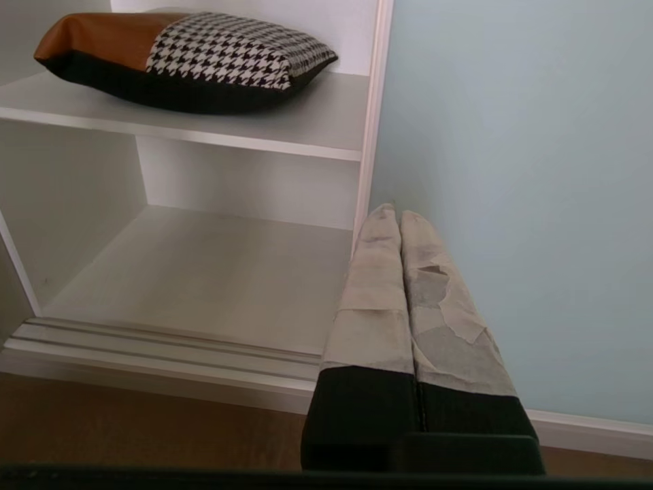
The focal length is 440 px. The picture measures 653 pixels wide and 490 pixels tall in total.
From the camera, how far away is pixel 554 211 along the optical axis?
0.57 meters

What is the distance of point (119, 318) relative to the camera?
0.94m

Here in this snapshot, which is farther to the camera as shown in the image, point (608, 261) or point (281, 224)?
point (281, 224)

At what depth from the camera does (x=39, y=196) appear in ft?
2.93

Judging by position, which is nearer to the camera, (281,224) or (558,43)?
(558,43)

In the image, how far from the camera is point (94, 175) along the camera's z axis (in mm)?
1045

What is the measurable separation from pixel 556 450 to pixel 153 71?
99.1cm

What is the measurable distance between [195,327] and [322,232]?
455 mm

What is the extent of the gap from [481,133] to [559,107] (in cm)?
9.2

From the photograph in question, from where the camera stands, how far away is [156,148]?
47.22 inches

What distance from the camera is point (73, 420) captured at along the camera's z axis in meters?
0.83

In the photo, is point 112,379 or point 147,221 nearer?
point 112,379

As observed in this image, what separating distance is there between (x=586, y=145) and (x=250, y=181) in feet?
2.88

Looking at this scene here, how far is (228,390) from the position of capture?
847mm

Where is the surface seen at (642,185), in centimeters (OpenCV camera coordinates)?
(40.8, -7.7, 53.7)

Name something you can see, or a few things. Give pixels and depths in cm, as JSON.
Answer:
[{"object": "brown floor", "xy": [87, 429], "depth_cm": 81.9}]

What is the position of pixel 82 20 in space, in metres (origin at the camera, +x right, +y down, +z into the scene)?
(-0.368, -0.338, 0.674)

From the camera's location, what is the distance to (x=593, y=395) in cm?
77.0
